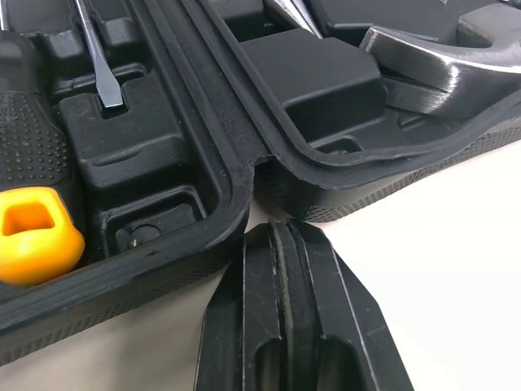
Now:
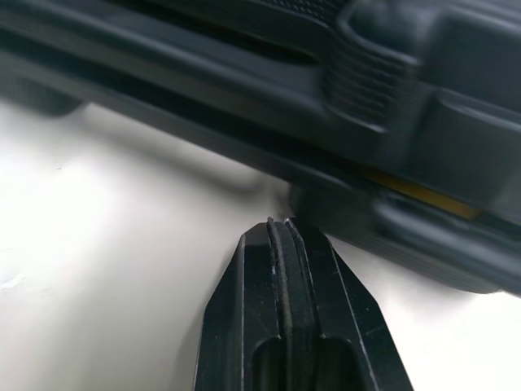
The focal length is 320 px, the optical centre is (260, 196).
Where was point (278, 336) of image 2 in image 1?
on the gripper
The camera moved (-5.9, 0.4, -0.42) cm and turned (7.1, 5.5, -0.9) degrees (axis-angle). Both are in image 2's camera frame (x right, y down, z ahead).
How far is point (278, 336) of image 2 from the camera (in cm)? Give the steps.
Same point in image 1: it moves with the camera, so can't triangulate
Estimated depth ≈ 5.4 cm
